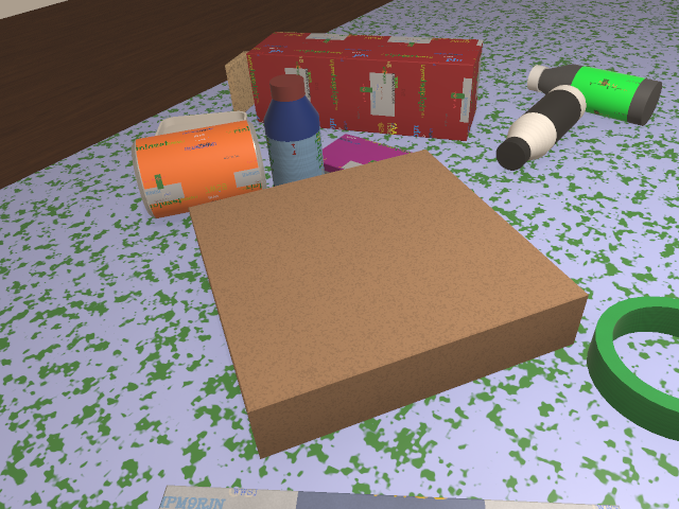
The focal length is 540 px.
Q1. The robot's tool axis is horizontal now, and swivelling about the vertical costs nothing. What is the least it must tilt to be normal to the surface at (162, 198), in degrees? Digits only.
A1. 4

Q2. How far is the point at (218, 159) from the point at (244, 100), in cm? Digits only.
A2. 24.1

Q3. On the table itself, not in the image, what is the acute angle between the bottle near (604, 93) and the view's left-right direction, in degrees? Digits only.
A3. 43

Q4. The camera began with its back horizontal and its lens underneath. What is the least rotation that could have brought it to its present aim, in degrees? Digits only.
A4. 51

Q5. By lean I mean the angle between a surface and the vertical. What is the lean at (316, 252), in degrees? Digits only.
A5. 90

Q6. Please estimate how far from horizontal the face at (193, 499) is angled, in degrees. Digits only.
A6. 0

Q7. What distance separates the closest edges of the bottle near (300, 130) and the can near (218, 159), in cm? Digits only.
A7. 0.8

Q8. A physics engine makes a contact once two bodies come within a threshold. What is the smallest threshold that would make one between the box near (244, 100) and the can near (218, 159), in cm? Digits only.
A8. 15.2

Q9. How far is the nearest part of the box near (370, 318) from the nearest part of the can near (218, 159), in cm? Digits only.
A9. 3.5

